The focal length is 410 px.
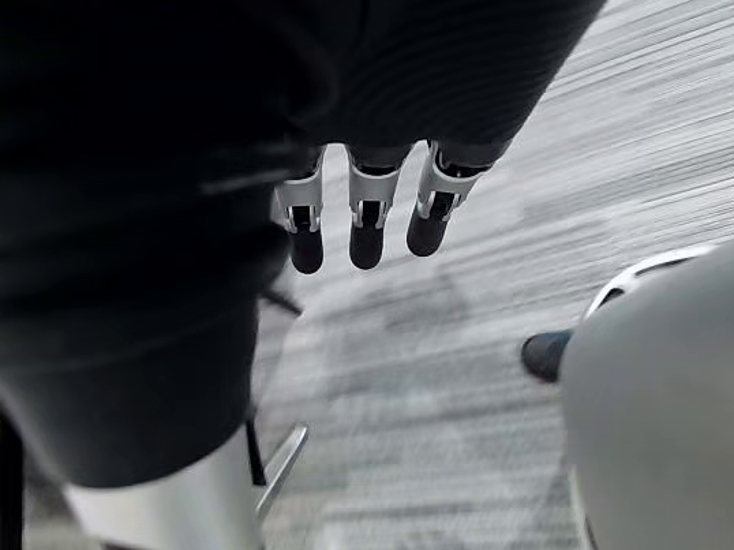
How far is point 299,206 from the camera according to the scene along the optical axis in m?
0.129

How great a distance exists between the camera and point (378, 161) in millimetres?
102

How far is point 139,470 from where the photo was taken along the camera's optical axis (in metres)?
0.057

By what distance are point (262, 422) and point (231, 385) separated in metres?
0.662

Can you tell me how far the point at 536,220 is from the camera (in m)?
0.591

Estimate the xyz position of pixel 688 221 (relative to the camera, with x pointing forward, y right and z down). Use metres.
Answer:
(0.535, 0.393, -0.065)

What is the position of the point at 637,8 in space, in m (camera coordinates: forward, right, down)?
(0.617, 0.383, -0.378)

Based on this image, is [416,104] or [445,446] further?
[445,446]

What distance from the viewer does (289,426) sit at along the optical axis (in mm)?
648

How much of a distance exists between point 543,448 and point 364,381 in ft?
0.819

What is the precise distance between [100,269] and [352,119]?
0.042m

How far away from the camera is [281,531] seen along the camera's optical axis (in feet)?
2.027

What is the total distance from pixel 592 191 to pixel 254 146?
0.621m

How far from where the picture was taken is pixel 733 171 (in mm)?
533

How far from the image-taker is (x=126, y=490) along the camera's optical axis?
5.8 centimetres

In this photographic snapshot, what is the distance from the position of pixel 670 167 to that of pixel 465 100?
62.5 centimetres

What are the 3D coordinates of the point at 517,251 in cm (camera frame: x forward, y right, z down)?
(59.0, 20.8, -3.1)

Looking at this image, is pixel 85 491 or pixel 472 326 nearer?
pixel 85 491

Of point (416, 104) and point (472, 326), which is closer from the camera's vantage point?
point (416, 104)

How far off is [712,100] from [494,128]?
0.669 metres

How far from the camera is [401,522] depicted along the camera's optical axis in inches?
22.29
